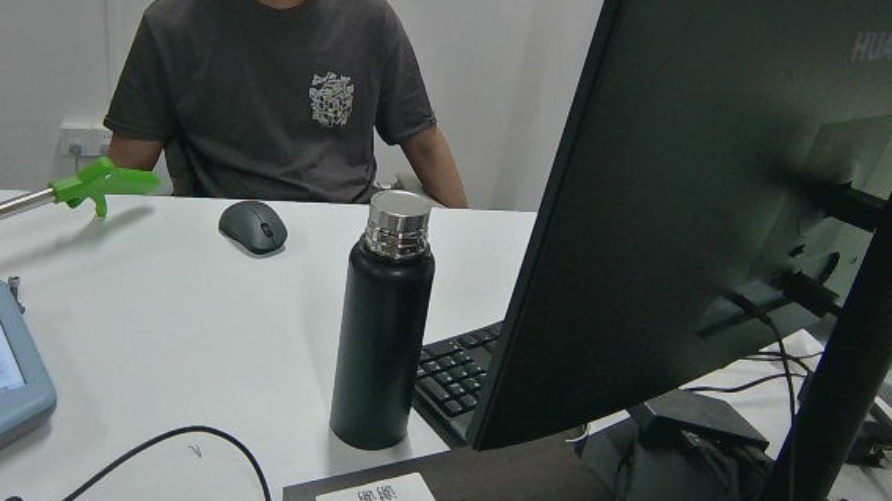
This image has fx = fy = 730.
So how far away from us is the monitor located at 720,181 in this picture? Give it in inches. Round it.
17 in
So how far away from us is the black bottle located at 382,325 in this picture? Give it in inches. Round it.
23 in
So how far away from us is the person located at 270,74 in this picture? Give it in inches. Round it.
48 in
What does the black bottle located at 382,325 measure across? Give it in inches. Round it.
3 in
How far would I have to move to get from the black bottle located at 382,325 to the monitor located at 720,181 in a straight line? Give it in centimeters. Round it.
27 cm
